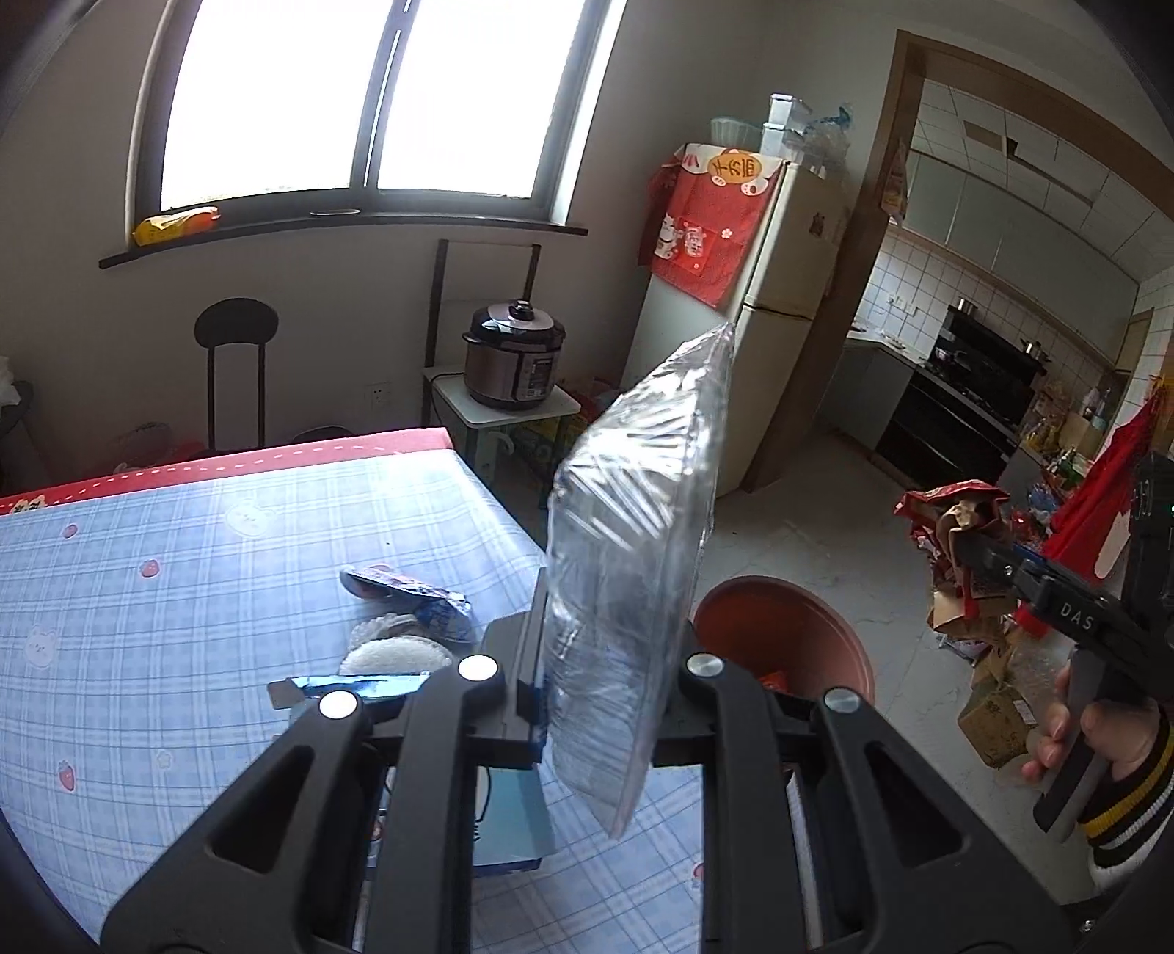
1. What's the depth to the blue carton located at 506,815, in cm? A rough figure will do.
19 cm
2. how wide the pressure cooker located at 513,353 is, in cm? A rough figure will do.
27 cm
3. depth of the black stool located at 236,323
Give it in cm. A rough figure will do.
80 cm
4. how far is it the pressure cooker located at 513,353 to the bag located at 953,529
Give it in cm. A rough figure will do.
112 cm
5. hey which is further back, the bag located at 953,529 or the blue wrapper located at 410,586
the blue wrapper
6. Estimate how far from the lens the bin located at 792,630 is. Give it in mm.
547 mm
